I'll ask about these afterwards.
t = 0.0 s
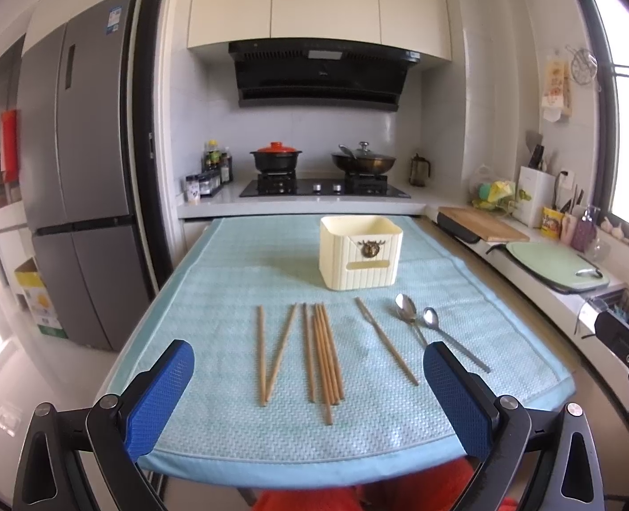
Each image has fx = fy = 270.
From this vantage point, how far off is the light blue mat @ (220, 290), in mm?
~565 mm

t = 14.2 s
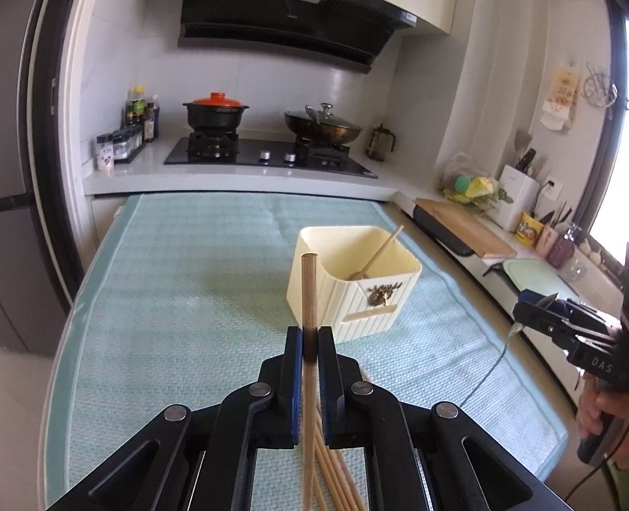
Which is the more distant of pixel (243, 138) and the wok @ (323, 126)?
Pixel (243, 138)

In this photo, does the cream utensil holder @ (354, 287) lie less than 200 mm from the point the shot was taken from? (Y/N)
N

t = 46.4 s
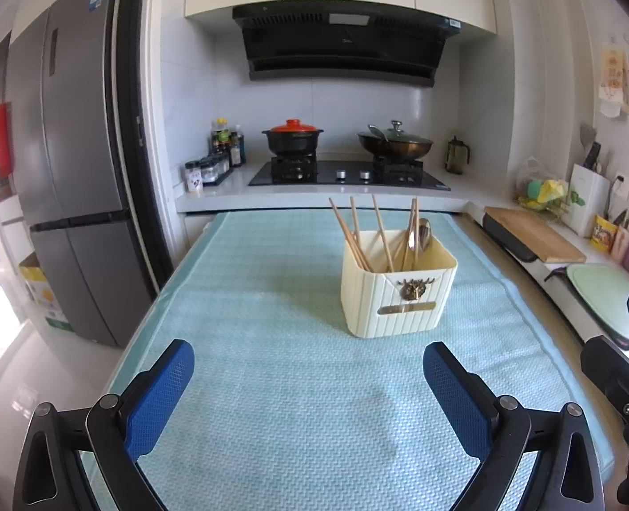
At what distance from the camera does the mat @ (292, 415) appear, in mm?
~299 mm

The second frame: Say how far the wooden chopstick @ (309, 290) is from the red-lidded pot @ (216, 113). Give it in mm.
~906 mm

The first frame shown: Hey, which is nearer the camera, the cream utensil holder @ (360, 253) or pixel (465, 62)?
The cream utensil holder @ (360, 253)

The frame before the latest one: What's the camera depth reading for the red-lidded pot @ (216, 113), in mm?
~807 mm

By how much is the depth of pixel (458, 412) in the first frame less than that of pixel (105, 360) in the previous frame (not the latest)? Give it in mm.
189 mm

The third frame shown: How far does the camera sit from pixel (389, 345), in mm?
~397 mm

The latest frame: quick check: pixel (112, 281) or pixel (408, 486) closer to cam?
Pixel (408, 486)

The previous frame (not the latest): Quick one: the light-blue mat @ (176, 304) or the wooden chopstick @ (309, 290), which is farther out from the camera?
The light-blue mat

